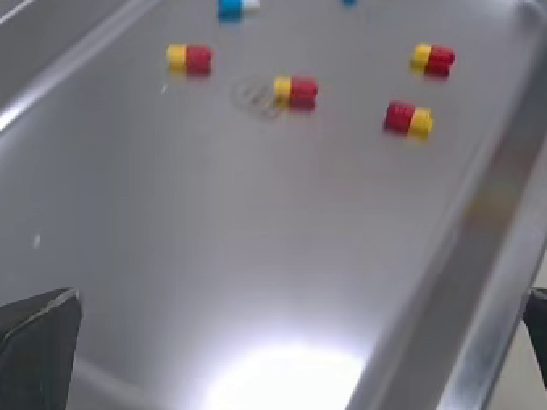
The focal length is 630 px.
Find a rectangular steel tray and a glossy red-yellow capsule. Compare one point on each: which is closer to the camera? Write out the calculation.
Rectangular steel tray: at (302, 281), depth: about 19.4 cm
Glossy red-yellow capsule: at (191, 58), depth: about 25.0 cm
Depths: 19.4 < 25.0
Answer: rectangular steel tray
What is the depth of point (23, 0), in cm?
22.8
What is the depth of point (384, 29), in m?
0.274
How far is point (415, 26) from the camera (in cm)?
27.7
